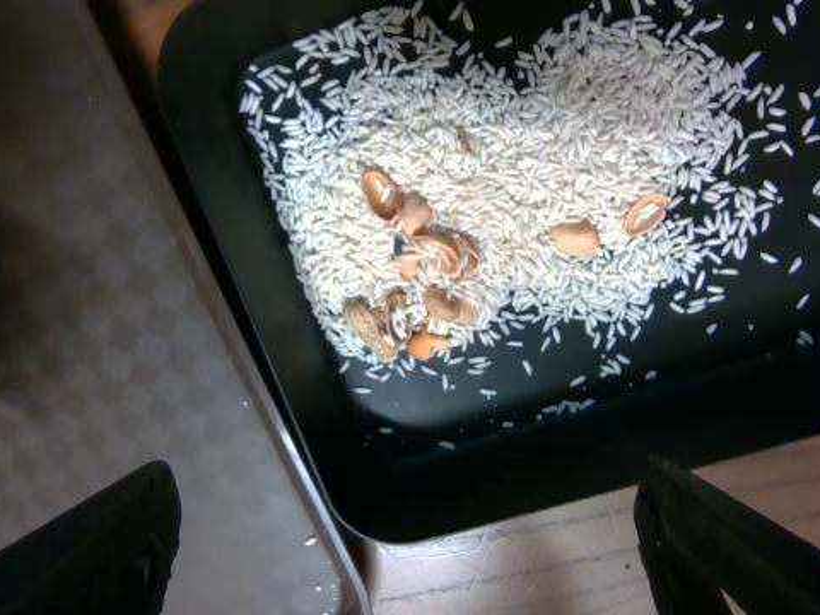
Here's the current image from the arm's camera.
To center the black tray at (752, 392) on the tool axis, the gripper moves 133 mm right and 44 mm down.
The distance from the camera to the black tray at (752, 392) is 206 mm.
